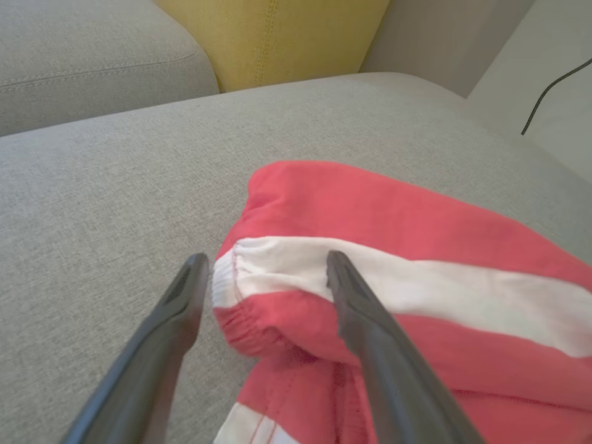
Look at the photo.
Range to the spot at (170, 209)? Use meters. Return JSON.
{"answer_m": 0.173}
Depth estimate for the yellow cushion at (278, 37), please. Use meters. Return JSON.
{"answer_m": 0.454}
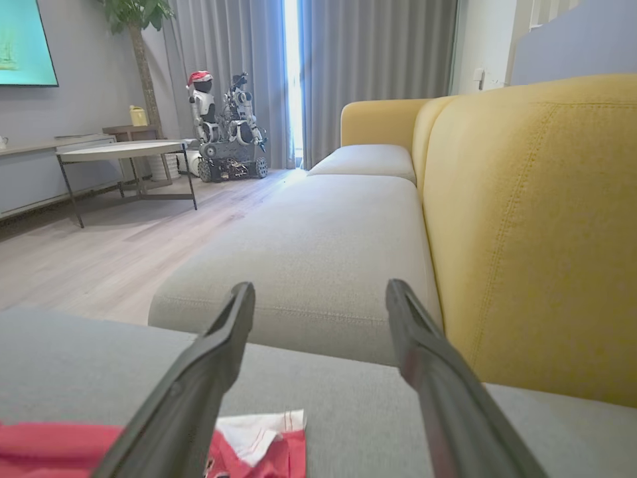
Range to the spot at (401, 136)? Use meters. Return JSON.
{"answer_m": 2.594}
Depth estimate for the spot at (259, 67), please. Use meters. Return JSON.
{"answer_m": 3.553}
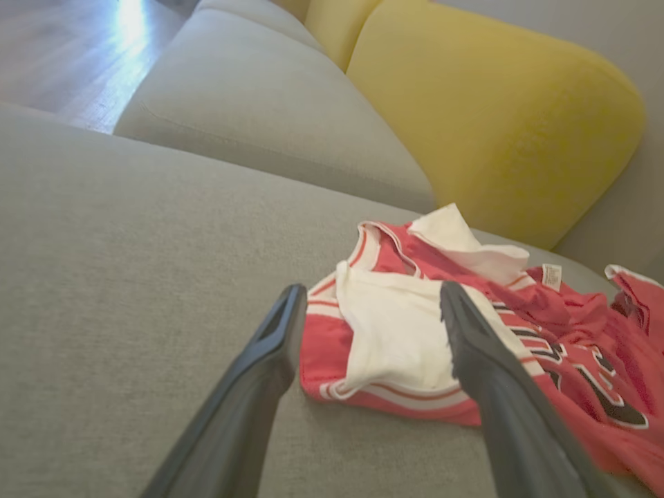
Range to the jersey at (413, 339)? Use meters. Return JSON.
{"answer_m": 0.201}
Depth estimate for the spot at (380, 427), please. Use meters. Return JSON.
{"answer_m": 0.182}
